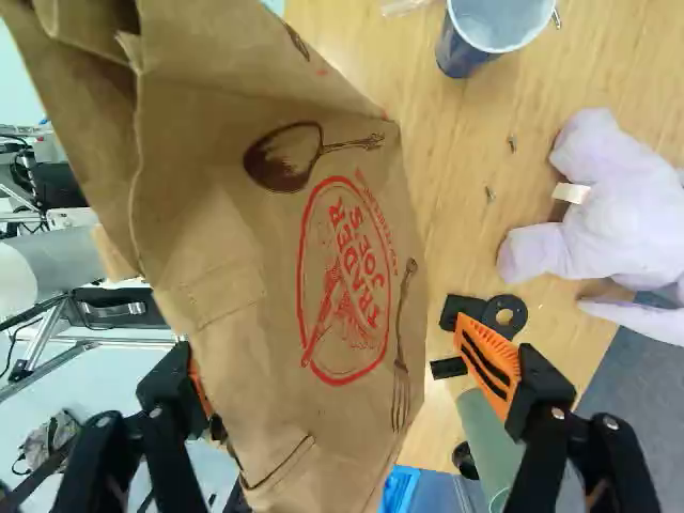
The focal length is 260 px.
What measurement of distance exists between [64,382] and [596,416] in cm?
233.2

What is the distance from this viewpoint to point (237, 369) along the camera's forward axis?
119 mm

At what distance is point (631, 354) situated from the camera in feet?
1.370

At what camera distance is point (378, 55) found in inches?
12.69

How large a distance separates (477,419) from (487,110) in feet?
1.515

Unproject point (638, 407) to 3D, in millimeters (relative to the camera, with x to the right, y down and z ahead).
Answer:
(465, 229, 393)

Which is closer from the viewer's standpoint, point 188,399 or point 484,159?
point 188,399

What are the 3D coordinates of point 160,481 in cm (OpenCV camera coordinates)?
(-6.2, 7.1, 8.2)

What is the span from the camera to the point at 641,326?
0.312 m

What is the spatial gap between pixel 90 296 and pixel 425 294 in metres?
0.836

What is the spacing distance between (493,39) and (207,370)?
16.55 inches

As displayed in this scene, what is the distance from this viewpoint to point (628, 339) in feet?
1.385

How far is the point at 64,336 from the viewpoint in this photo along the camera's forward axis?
686 millimetres

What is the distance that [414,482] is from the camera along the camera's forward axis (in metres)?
1.274

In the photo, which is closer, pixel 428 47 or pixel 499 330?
pixel 428 47

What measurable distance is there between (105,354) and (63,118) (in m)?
1.887

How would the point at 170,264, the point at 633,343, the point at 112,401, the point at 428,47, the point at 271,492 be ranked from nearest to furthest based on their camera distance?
the point at 170,264 → the point at 271,492 → the point at 428,47 → the point at 633,343 → the point at 112,401

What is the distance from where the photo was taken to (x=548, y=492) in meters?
0.078

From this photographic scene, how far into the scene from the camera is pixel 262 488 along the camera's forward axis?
0.440 ft

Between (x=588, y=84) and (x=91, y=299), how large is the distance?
1.091m

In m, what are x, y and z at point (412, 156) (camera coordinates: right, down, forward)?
(0.085, -0.152, 0.355)

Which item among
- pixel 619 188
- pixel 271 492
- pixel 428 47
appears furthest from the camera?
pixel 428 47
